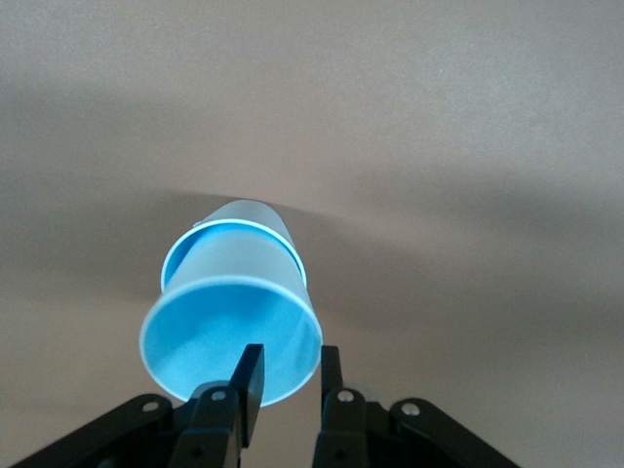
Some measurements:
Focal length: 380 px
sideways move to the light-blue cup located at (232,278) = left 0.022 m
